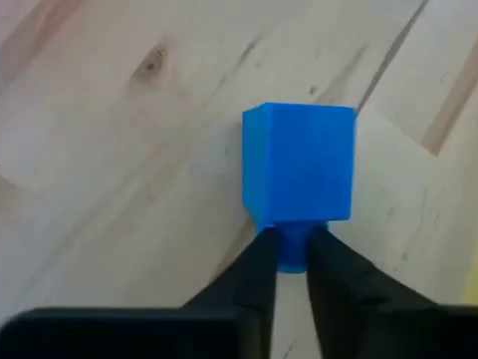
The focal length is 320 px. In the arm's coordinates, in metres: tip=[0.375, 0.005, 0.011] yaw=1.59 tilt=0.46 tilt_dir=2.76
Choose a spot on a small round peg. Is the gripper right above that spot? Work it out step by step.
Small round peg: at (293, 247)
Spot straight below the gripper: (272, 232)
Gap right in the picture ≈ 0.000 m
Gap up in the picture ≈ -0.003 m
Picture right, in the arm's axes = (cos(yaw), sin(yaw)) = (cos(1.59), sin(1.59)) = (-0.019, 1.000)
Picture up, in the arm's axes = (-sin(yaw), cos(yaw)) = (-1.000, -0.019)
Move = gap right × picture right + gap up × picture up = 0.000 × (-0.019, 1.000) + (-0.003) × (-1.000, -0.019) = (0.003, 0.000) m
New position = tip + move = (0.375, 0.005) + (0.003, 0.000) = (0.378, 0.005) m
Distance to move = √(0.003² + 0.000²) = 0.003 m
Lined up (within 0.02 m)? 0.003 < 0.02, so yes
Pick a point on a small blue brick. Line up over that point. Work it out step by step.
Small blue brick: at (298, 164)
Spot straight below the gripper: (272, 232)
Gap right in the picture ≈ 0.000 m
Gap up in the picture ≈ 0.024 m
Picture right, in the arm's axes = (cos(yaw), sin(yaw)) = (cos(1.59), sin(1.59)) = (-0.019, 1.000)
Picture up, in the arm's axes = (-sin(yaw), cos(yaw)) = (-1.000, -0.019)
Move = gap right × picture right + gap up × picture up = 0.000 × (-0.019, 1.000) + 0.024 × (-1.000, -0.019) = (-0.024, 0.000) m
New position = tip + move = (0.375, 0.005) + (-0.024, 0.000) = (0.351, 0.005) m
Distance to move = √((-0.024)² + 0.000²) = 0.024 m
Lined up before the move (within 0.02 m)? 0.024 ≥ 0.02, so no
